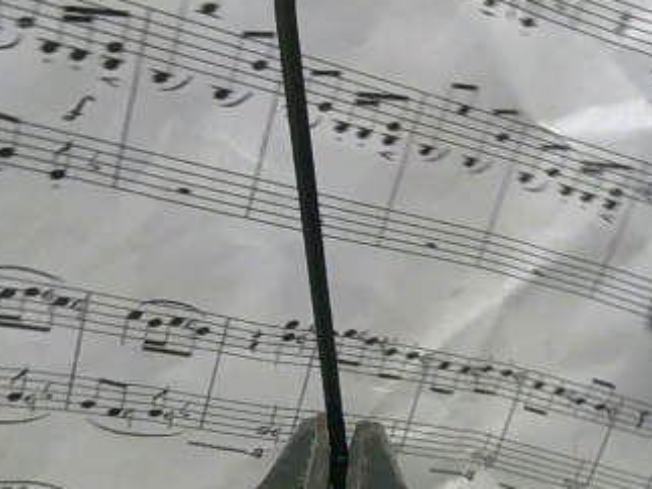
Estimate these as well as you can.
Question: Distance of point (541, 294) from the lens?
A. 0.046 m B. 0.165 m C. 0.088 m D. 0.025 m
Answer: B. 0.165 m

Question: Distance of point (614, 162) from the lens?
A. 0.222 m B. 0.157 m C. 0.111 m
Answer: B. 0.157 m

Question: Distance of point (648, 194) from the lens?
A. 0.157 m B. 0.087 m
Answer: A. 0.157 m

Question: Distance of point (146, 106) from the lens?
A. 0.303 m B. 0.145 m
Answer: B. 0.145 m

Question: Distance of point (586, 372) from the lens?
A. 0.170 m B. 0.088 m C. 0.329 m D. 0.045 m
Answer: A. 0.170 m

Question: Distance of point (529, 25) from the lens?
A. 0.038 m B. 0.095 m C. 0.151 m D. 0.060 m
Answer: C. 0.151 m

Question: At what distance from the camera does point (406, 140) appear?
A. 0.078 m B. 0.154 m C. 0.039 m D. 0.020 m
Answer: B. 0.154 m

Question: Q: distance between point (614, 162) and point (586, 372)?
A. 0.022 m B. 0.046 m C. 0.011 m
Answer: B. 0.046 m

